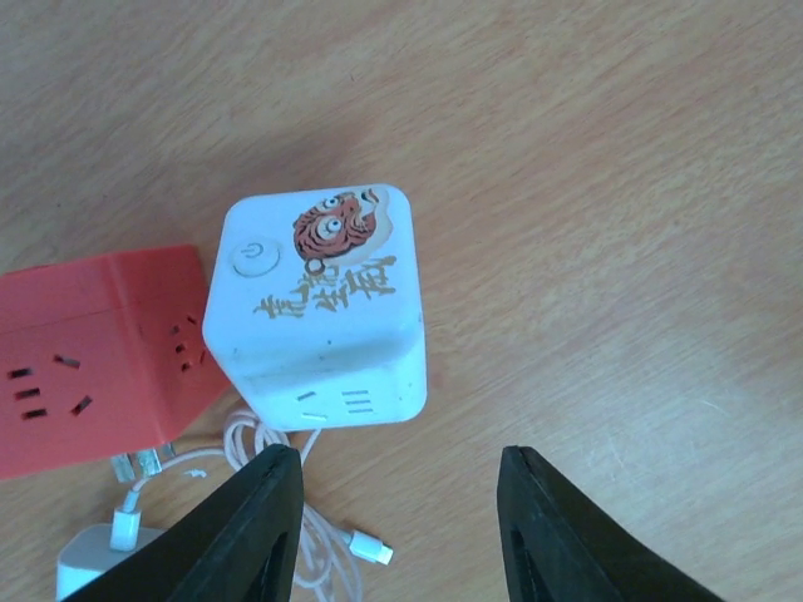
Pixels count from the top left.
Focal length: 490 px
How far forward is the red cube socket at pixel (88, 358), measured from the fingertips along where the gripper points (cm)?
Roughly 4 cm.
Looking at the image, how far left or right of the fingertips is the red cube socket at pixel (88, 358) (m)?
0.09 m to the left.
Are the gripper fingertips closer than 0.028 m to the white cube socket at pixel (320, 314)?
No.
